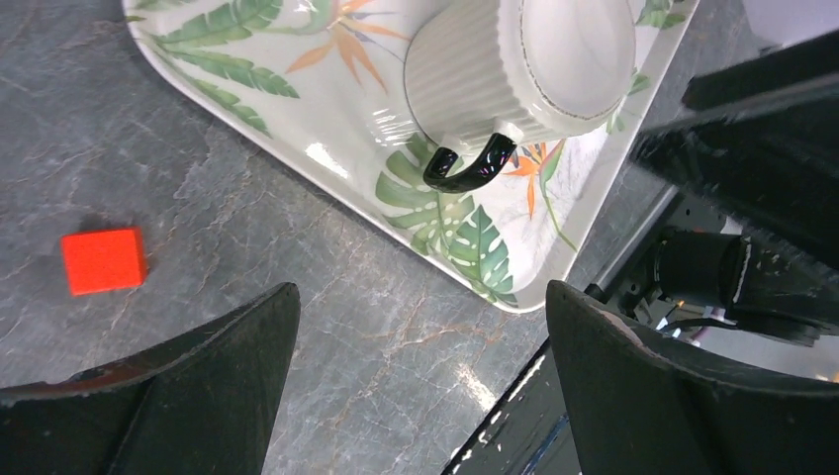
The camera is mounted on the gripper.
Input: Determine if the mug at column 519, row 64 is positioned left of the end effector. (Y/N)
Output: N
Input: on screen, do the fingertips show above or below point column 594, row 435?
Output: above
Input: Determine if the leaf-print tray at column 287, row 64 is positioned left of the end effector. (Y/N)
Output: Y
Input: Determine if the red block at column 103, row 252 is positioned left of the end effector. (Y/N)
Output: Y
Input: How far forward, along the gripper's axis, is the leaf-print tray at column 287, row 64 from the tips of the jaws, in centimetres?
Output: ~13.4 cm
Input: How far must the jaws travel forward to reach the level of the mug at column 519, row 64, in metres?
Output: ~0.091 m
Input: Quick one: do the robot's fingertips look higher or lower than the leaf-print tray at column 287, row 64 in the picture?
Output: lower
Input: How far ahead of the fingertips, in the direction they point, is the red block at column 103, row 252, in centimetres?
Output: ~2.9 cm
